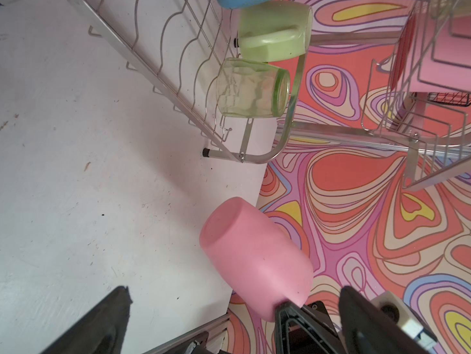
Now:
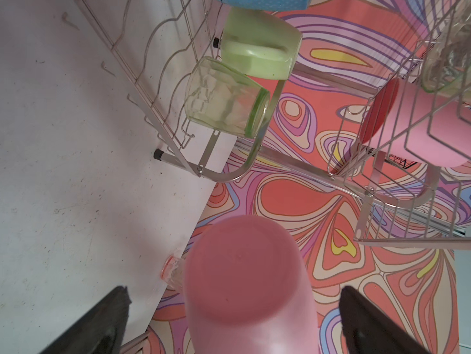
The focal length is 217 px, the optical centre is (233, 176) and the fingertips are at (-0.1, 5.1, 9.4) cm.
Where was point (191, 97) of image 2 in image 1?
[223, 96]
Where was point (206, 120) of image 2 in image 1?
[238, 112]
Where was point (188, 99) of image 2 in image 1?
[220, 99]
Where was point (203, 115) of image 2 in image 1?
[235, 108]
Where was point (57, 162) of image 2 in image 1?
[138, 168]
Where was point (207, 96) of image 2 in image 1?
[235, 91]
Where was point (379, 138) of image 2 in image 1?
[402, 80]
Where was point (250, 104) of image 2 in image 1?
[270, 86]
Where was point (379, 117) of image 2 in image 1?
[401, 59]
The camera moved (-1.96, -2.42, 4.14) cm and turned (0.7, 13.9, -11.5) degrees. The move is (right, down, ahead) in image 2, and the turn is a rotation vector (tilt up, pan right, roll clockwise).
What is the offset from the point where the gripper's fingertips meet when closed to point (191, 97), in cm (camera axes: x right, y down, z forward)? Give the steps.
Same point in image 1: (223, 96)
Lens distortion: small
Corrected for the turn = (223, 96) rotated by (-0.7, -13.9, 11.5) degrees = (186, 91)
Shift in y = 91 - 97 = -6 px, too small to triangulate
Depth by eye: about 26.6 cm
Right of the camera: about -5.1 cm
Down from the camera: about -9.0 cm
Offset = (right, down, depth) - fingertips = (-5.1, -9.0, 26.6) - (-0.1, 5.1, 9.4) = (-5.0, -14.1, 17.2) cm
Between the fingers? no
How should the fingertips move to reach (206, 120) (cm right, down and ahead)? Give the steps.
Same point in image 1: (238, 112)
Lens distortion: small
Corrected for the turn = (238, 112) rotated by (-0.7, -13.9, 11.5) degrees = (198, 111)
Shift in y = 111 - 120 = -9 px, too small to triangulate
Depth by eye: about 28.3 cm
Right of the camera: about -3.6 cm
Down from the camera: about -6.7 cm
Offset = (right, down, depth) - fingertips = (-3.6, -6.7, 28.3) - (-0.1, 5.1, 9.4) = (-3.5, -11.8, 18.9) cm
Between the fingers? no
